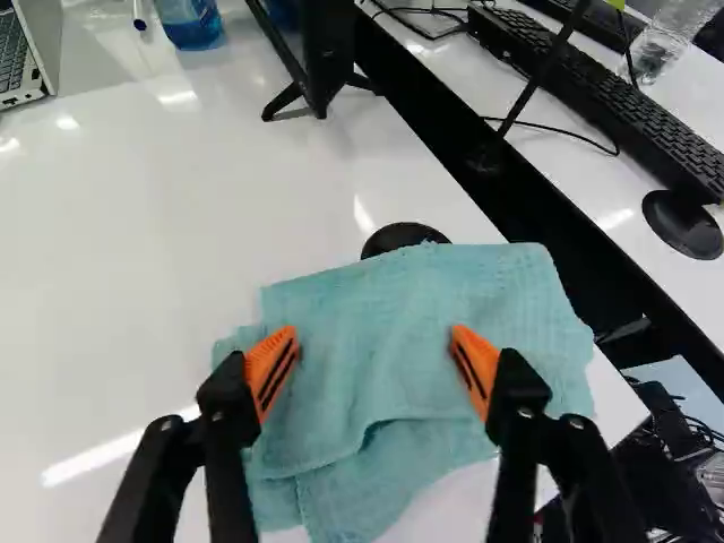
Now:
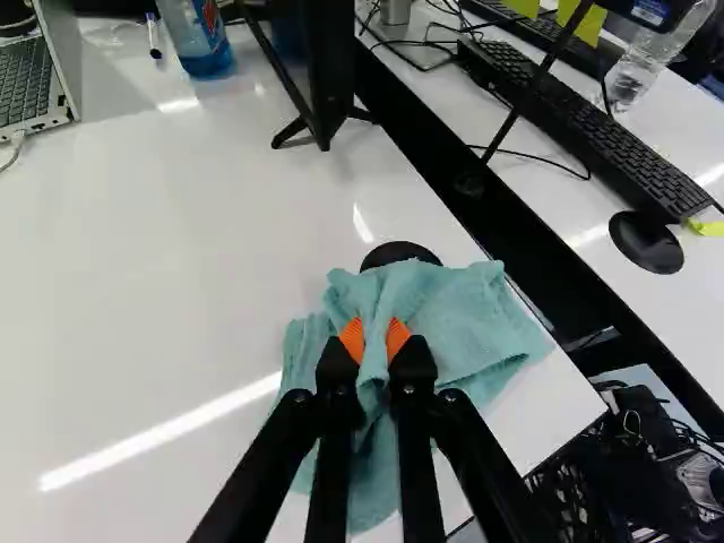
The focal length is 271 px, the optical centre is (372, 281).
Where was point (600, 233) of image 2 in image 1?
[632, 215]
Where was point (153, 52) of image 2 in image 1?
[136, 23]
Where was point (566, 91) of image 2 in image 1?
[588, 60]
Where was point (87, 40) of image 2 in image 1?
[69, 13]
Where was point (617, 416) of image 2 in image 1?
hidden
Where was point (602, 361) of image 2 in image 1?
[626, 356]
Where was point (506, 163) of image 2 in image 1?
[525, 136]
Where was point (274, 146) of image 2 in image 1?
[265, 118]
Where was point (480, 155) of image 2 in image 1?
[496, 128]
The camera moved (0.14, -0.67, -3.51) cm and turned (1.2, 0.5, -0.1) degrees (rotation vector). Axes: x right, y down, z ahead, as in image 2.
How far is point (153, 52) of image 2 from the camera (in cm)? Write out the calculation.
Same point in image 1: (136, 23)
Lens distortion: too large to triangulate
Depth by eye ≈ 42.2 cm
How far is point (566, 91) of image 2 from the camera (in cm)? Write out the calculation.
Same point in image 1: (588, 60)
Lens distortion: too large to triangulate
Depth by eye ≈ 41.5 cm
